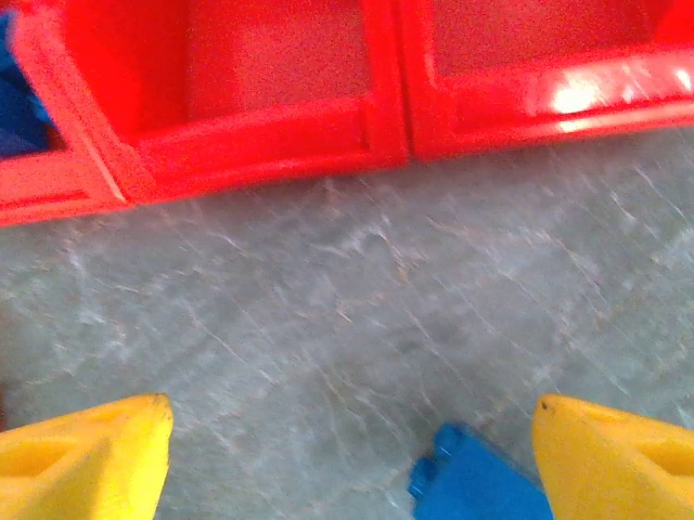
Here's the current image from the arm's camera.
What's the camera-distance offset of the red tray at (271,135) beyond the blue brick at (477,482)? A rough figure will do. about 3 centimetres
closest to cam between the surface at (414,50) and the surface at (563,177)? the surface at (414,50)
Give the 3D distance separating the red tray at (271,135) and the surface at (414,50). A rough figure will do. about 6 centimetres
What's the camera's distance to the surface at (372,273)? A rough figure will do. about 19 centimetres
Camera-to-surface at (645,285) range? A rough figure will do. about 17 centimetres
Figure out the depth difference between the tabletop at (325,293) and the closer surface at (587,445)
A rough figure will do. about 11 centimetres
